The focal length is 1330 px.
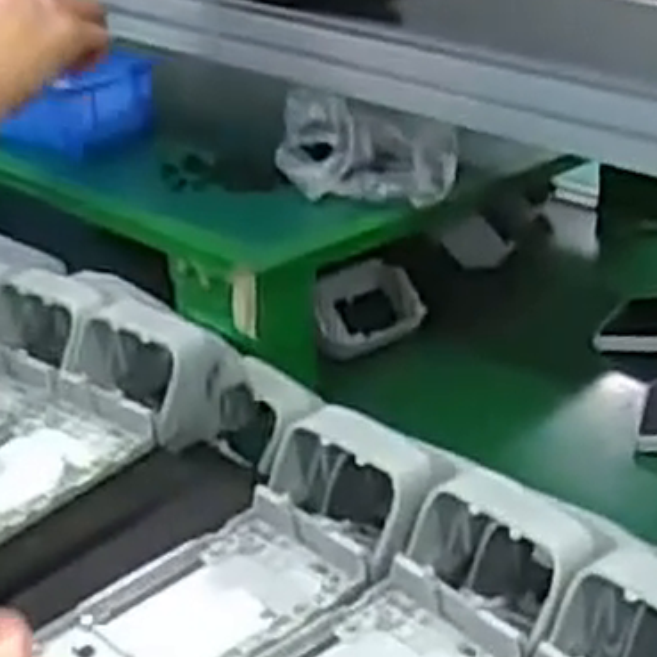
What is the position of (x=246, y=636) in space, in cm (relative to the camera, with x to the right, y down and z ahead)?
(-3.5, 13.2, 56.9)

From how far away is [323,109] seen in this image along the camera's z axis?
1.003 metres

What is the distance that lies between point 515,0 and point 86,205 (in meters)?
0.389

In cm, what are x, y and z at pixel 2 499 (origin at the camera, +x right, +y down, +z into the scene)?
(-16.5, 8.7, 68.8)

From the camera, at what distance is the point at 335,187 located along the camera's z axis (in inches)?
36.41

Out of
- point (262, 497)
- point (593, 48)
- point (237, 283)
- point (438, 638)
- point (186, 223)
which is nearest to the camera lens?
point (438, 638)

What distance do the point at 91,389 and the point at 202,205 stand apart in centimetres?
22.9

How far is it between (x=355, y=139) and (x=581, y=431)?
10.07 inches

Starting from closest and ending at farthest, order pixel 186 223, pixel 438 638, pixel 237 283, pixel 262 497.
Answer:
pixel 438 638, pixel 262 497, pixel 237 283, pixel 186 223

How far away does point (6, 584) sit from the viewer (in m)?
0.626

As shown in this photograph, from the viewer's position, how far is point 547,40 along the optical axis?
110.3 centimetres

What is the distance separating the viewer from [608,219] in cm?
119.4

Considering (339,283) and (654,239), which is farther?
(654,239)

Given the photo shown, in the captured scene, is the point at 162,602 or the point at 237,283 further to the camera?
the point at 237,283

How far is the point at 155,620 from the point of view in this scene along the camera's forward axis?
58.7 cm

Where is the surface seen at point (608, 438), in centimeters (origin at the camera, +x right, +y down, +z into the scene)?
(17.8, 7.0, 83.6)

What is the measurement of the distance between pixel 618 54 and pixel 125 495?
63.2cm

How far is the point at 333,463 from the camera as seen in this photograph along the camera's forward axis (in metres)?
0.667

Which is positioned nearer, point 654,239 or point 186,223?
point 186,223

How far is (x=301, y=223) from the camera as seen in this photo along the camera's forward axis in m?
0.915

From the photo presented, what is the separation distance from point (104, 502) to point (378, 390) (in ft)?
0.873

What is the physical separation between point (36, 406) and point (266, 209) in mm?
248

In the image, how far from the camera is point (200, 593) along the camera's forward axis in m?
0.601
